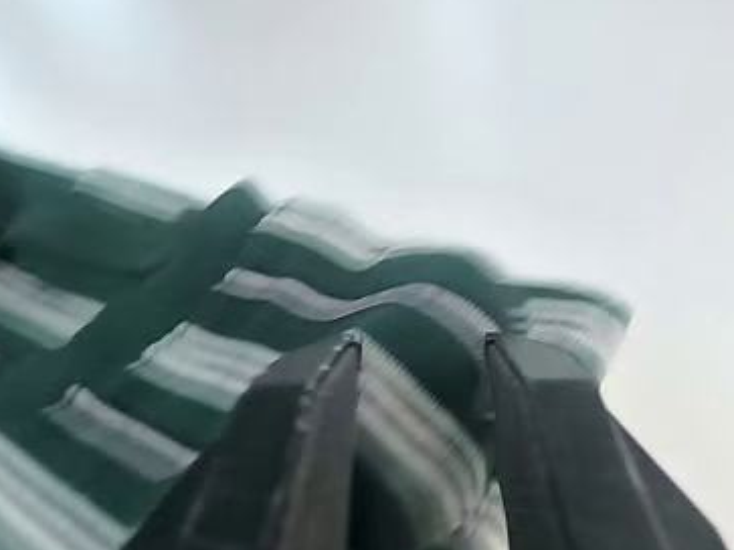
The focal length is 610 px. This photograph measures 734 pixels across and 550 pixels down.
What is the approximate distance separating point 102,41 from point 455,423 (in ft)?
1.08

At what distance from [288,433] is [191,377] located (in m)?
0.09

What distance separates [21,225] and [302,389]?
183 mm

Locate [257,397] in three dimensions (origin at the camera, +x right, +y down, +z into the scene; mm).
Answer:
(-13, 15, 73)

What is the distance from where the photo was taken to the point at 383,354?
108mm

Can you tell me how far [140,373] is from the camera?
0.15 meters

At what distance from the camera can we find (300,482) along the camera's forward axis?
0.06 meters

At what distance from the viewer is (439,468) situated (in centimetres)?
9.6

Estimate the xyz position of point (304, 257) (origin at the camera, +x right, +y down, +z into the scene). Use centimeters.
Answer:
(-1.6, -0.4, 16.2)

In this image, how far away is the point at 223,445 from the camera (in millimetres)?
66

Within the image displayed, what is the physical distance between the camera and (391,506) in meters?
0.09

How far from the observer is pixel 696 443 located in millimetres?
113

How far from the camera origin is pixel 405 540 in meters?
0.09

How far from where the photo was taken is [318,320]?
0.14 meters

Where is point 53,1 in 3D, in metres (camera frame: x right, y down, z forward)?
(-0.195, -0.169, 0.419)
